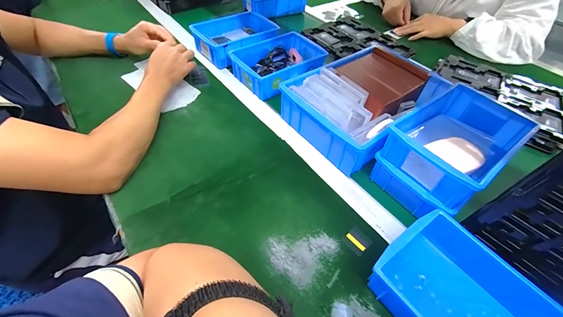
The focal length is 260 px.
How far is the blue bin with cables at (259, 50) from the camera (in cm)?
61.6
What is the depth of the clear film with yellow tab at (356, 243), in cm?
36.7
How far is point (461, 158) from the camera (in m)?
0.358
